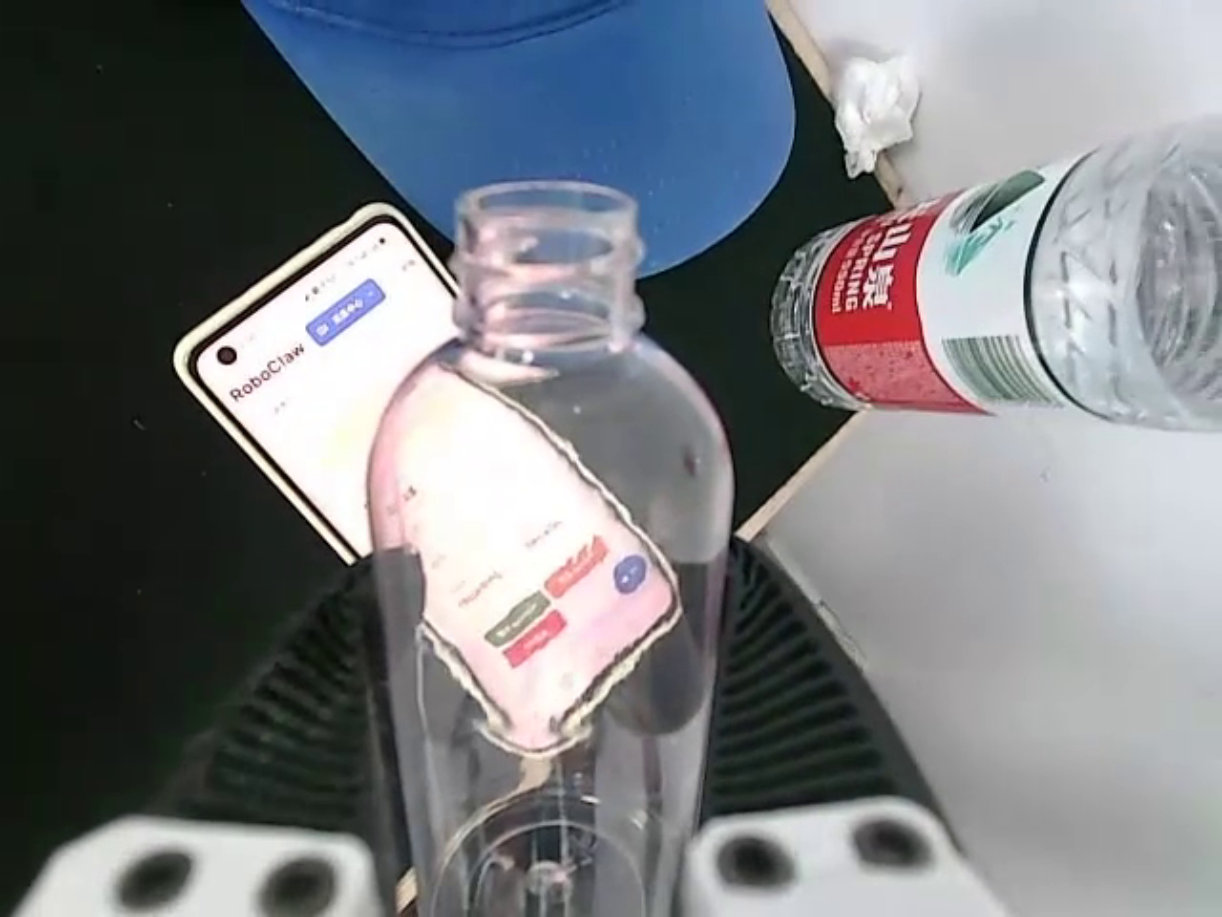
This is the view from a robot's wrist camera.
Tell me which way the smartphone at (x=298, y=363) should move sideways to be centred in the frame.
A. left B. right
B
Consider the blue cap at (x=659, y=100). Is the tissue to its right or its left in the image?
A. left B. right
B
Is the tissue narrow enough for the fingers, given they open to 6 cm?
A. No B. Yes
B
Which way does the blue cap at (x=659, y=100) have to go in the picture to reach the smartphone? Up or down?
A. up B. down
B
